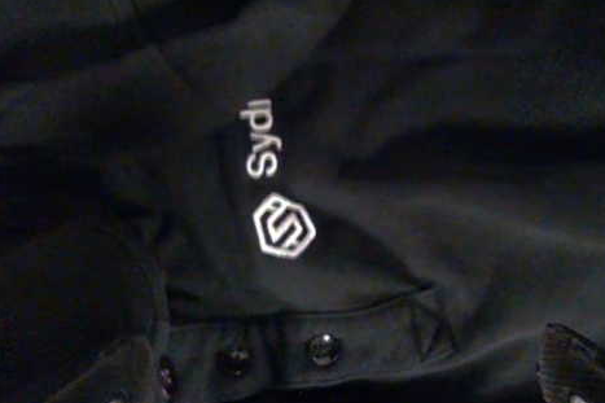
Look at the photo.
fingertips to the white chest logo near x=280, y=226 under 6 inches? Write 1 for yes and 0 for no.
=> 1
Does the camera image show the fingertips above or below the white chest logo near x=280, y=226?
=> below
